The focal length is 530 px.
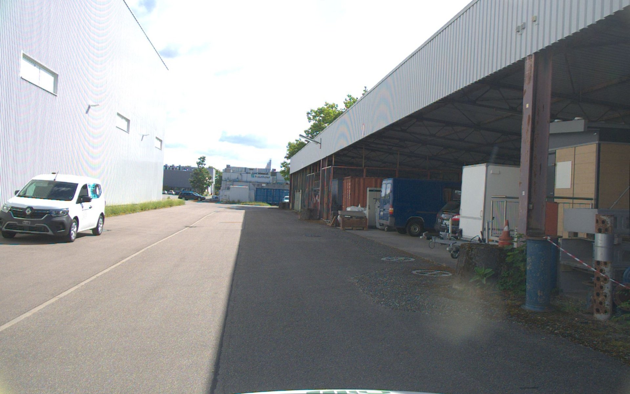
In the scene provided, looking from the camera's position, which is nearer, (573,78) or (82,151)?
(573,78)

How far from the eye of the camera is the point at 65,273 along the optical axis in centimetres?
998

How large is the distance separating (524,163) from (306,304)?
455 cm

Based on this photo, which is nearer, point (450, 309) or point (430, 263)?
point (450, 309)

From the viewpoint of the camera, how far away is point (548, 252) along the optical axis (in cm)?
881

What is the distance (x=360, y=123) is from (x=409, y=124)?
574 centimetres

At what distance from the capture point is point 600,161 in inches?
406

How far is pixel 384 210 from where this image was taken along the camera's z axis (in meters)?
22.5

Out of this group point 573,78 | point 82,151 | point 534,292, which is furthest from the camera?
point 82,151

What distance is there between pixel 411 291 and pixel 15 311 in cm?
578

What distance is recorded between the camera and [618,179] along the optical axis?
10336 mm

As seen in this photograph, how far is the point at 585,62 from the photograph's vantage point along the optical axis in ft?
47.4

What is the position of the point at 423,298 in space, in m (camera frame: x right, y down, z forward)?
(1.58, 1.53, 8.15)

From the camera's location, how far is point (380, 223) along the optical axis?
2294 centimetres

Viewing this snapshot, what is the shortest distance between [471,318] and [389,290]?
2.04 meters

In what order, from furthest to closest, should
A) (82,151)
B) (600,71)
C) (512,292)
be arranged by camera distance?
(82,151) → (600,71) → (512,292)

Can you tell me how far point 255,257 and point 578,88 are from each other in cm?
1168

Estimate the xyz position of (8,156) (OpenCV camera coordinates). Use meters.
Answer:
(-12.49, -1.42, 21.23)

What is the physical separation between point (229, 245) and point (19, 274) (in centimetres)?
704

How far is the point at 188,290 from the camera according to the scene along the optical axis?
8515 millimetres

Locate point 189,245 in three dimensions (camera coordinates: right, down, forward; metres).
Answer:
(-3.94, 1.48, 16.00)

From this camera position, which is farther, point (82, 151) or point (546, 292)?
point (82, 151)

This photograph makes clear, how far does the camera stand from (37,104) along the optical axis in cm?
2389
